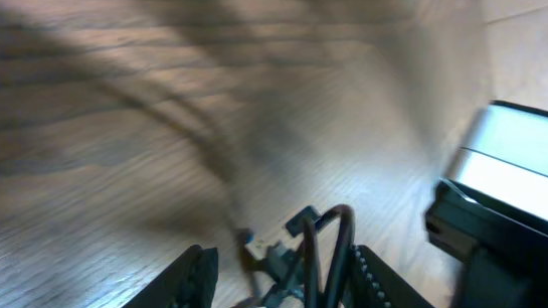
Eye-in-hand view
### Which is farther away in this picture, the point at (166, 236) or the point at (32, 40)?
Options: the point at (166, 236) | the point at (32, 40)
the point at (166, 236)

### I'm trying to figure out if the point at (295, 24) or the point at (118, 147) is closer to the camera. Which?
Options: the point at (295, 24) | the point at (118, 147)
the point at (118, 147)

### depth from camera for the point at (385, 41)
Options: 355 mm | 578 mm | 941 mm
355 mm

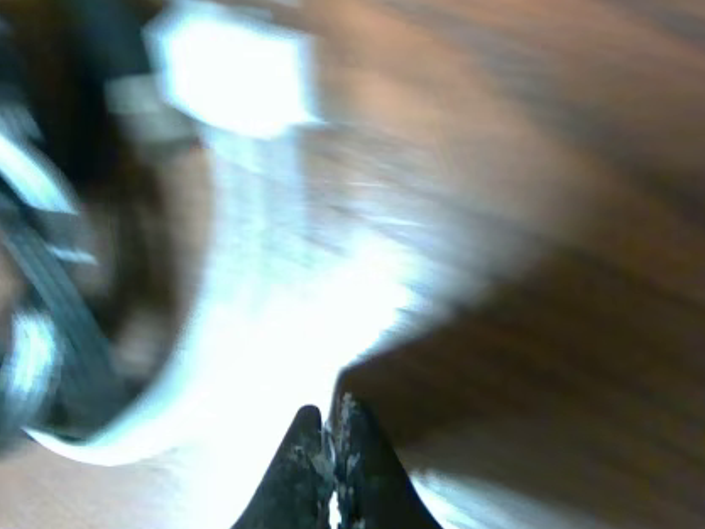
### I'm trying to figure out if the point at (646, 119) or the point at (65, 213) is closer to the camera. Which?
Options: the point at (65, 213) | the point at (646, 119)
the point at (646, 119)

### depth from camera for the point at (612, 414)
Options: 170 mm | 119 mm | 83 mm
83 mm

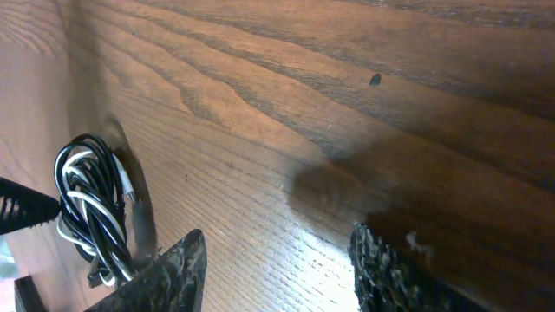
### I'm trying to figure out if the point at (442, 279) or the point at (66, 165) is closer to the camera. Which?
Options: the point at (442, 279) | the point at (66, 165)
the point at (442, 279)

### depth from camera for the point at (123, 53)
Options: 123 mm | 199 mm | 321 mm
199 mm

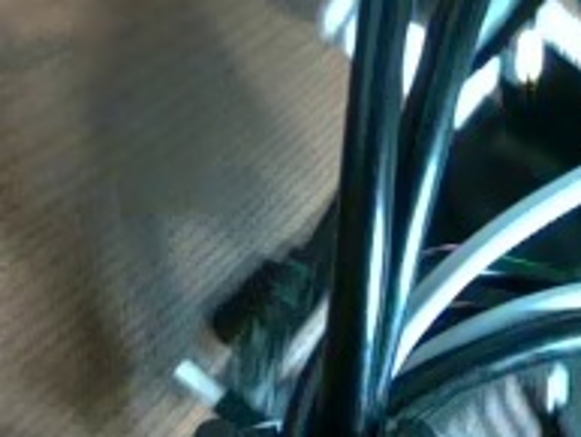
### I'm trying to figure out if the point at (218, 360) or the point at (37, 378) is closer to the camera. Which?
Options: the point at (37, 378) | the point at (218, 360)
the point at (37, 378)

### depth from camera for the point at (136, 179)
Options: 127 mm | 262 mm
262 mm

